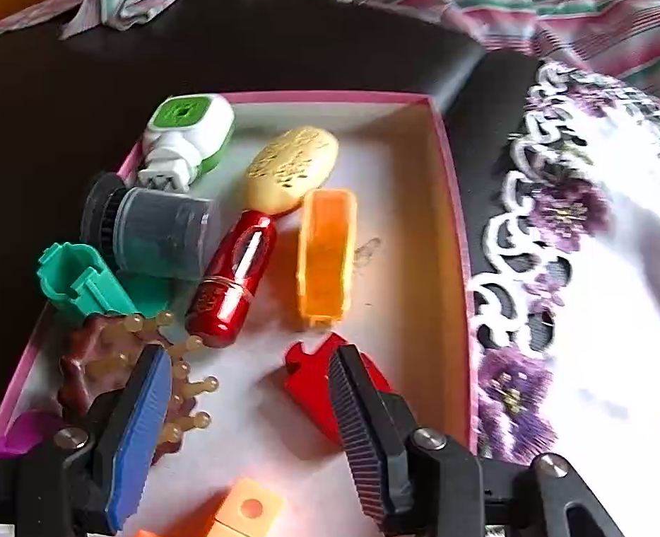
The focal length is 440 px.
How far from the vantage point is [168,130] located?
24.0 cm

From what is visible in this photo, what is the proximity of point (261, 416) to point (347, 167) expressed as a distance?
0.163 meters

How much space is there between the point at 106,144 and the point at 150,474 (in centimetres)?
26.7

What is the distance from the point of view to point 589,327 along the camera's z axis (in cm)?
20.7

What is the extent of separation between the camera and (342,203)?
219 millimetres

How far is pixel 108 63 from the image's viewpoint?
1.339 feet

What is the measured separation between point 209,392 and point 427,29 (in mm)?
430

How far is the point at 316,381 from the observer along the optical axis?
17.5 cm

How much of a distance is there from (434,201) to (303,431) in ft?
0.473

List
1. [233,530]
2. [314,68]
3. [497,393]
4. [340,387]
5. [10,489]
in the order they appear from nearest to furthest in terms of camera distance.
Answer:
[10,489], [340,387], [233,530], [497,393], [314,68]

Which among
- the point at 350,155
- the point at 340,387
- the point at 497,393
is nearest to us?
the point at 340,387

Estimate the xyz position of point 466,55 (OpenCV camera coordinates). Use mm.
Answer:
(146, -208, 387)

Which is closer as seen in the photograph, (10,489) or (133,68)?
(10,489)

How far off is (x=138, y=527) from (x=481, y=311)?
0.188 m

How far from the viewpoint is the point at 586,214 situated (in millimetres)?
249

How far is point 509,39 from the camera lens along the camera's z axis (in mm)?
500

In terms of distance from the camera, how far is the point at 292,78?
1.172ft

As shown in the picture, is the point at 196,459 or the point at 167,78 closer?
the point at 196,459

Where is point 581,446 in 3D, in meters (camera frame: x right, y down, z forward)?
(0.124, 0.085, 0.171)

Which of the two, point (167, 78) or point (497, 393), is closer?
point (497, 393)

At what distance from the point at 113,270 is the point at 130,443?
14.8 centimetres

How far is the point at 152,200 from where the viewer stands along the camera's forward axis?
197 mm

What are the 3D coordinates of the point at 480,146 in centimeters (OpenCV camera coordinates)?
(11.1, -8.5, 29.3)
